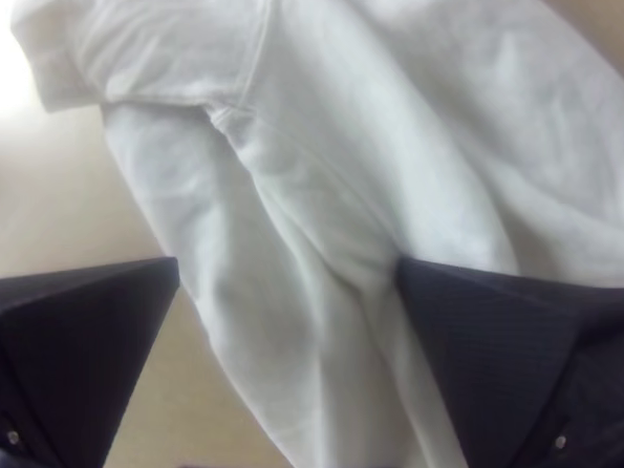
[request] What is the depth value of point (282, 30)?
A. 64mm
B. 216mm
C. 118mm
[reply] C
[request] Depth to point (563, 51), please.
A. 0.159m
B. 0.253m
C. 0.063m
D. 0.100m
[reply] D
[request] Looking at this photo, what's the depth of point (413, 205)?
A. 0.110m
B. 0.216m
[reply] A
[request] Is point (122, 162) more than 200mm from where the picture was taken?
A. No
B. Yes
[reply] A
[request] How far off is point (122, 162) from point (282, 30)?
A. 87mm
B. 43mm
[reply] A
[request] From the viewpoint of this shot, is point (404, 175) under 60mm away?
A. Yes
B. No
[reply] B
